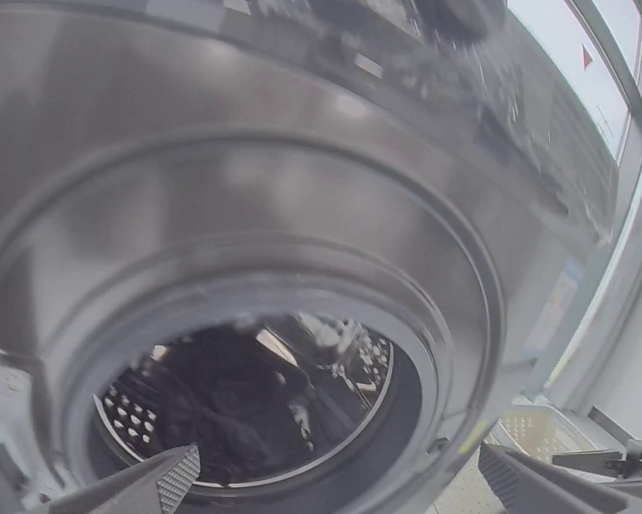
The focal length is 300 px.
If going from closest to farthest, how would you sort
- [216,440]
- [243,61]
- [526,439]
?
1. [243,61]
2. [216,440]
3. [526,439]

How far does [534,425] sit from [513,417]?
14.6 centimetres

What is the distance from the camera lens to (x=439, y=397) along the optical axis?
0.826ft

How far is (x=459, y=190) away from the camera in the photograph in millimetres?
172

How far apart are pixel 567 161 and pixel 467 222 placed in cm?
11.2

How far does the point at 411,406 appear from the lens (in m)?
0.257

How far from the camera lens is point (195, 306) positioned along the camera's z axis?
0.145 m

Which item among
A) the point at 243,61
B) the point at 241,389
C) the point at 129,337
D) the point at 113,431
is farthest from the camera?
the point at 241,389

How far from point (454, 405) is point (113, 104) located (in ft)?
1.144

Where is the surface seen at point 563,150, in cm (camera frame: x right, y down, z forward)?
(18.4, -8.9, 18.6)

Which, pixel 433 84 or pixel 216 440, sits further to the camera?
pixel 216 440

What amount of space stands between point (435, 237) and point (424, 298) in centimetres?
4.5

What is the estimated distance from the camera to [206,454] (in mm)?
315

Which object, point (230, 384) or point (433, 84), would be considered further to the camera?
point (230, 384)

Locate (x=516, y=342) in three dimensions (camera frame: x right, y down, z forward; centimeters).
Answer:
(19.7, 8.1, 25.6)

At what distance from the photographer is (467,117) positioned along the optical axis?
0.152 meters

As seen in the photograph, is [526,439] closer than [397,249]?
No

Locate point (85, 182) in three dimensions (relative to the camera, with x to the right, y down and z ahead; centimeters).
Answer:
(-10.2, -3.5, 11.0)

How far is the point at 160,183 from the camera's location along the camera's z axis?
12.3cm

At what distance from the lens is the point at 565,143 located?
18.6 cm

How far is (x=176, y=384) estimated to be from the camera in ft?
1.267

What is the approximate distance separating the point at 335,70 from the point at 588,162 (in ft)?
0.805

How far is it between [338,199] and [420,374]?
0.160 m
